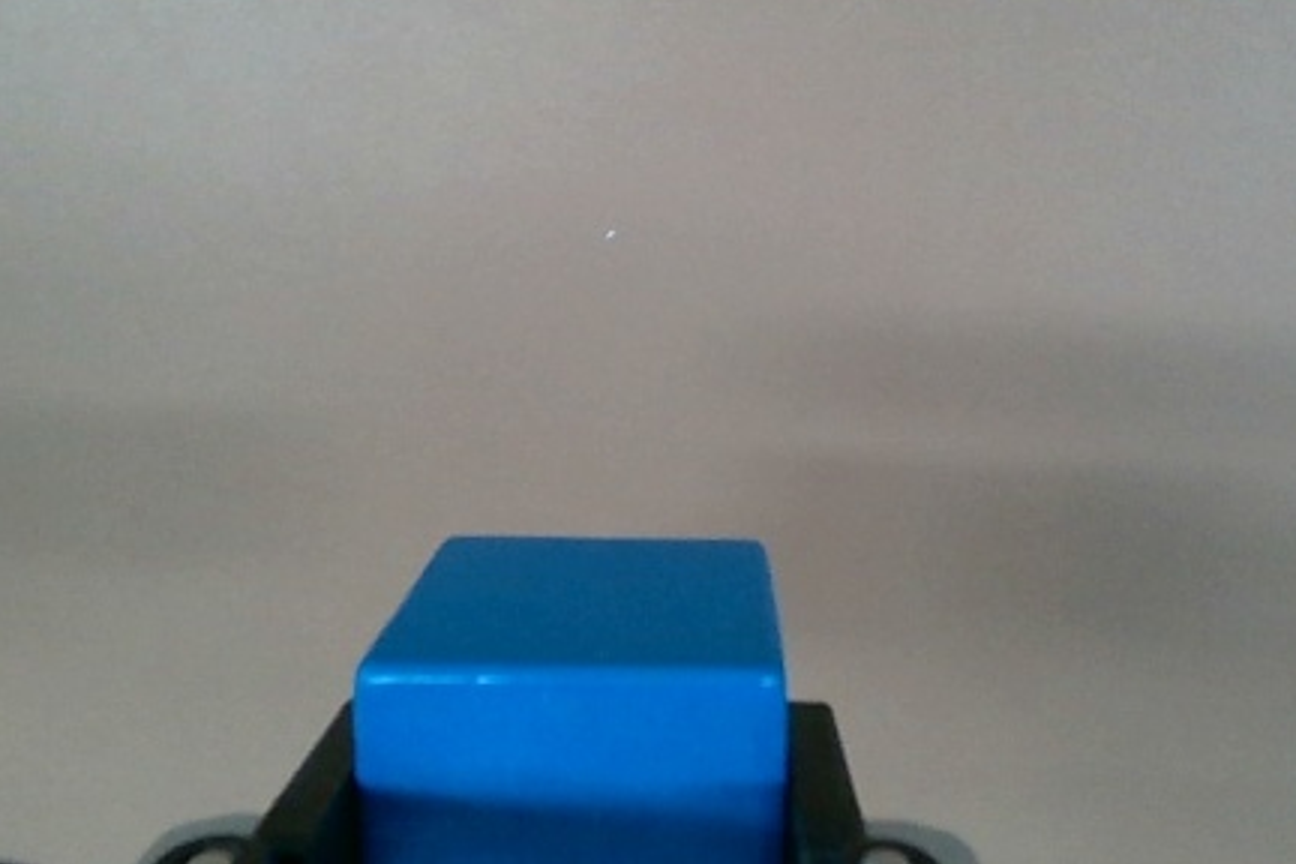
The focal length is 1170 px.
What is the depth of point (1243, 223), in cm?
39.5
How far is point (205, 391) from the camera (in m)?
0.420
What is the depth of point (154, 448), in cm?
42.5
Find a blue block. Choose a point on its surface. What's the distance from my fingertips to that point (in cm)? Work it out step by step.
Where the fingertips would meet: pixel (594, 766), depth ≈ 16.4 cm
Blue block: pixel (574, 721), depth ≈ 13.1 cm
Ahead = object depth − fingertip depth = 13.1 − 16.4 = -3.3 cm
Right of the fingertips ≈ 0.0 cm
Down from the fingertips ≈ -1.7 cm
Distance = √(ahead² + right² + down²) = √((-3.3)² + 0.0² + (-1.7)²) = 3.7 cm
